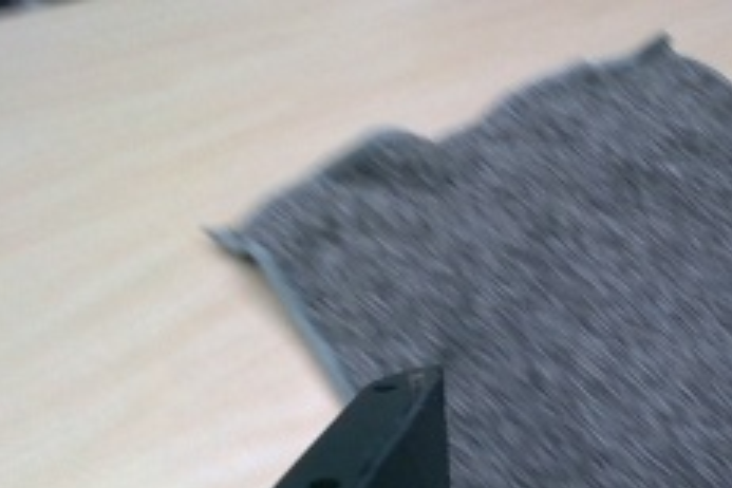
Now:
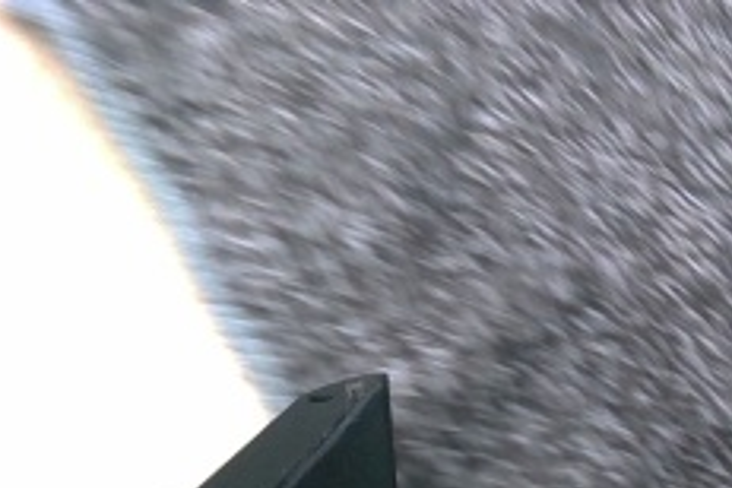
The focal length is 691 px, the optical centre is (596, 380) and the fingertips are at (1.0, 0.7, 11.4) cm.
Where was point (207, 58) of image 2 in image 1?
[331, 269]
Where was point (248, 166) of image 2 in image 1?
[357, 326]
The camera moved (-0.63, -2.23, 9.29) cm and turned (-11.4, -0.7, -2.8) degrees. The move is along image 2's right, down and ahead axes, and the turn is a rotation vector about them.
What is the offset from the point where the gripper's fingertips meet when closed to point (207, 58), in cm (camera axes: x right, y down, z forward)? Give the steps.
In image 1: (331, 269)
Lens distortion: small
With the camera's turn undone = (331, 269) rotated by (11.4, 0.7, 2.8) degrees = (336, 109)
Disparity in x = 336 − 207 = 129 px
Pixels from centre = 336 − 596 = -260 px
Depth = (focal length × move right − pixels from centre × move ahead) / disparity = (691 × (-0.63) − (-260) × 9.29) / 129 = (-435.33 − (-2415.4)) / 129 = 1980.07 / 129 = 15.3 cm
Right of the camera = (x − centre x) × depth / focal length = (207 − 596) × 15.3 / 691 = -8.6 cm
Down from the camera = (y − centre y) × depth / focal length = (58 − 380) × 15.3 / 691 = -7.1 cm
Offset = (right, down, depth) − fingertips = (-8.6, -7.1, 15.3) − (1.0, 0.7, 11.4) = (-9.6, -7.8, 3.9) cm
Would closing now pinch that exact spot? no
